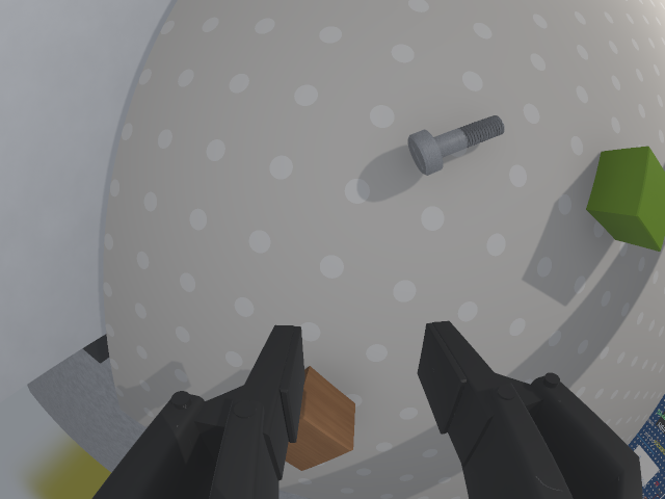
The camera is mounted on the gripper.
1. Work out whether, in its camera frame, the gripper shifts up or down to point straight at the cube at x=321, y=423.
down
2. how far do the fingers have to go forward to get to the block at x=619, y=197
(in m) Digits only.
0.027
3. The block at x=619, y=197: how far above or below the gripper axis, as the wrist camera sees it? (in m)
up 0.064
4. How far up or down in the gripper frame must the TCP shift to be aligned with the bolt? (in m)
up 0.078
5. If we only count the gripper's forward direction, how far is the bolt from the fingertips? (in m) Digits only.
0.053
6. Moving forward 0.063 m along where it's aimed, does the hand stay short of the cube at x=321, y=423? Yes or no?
No.
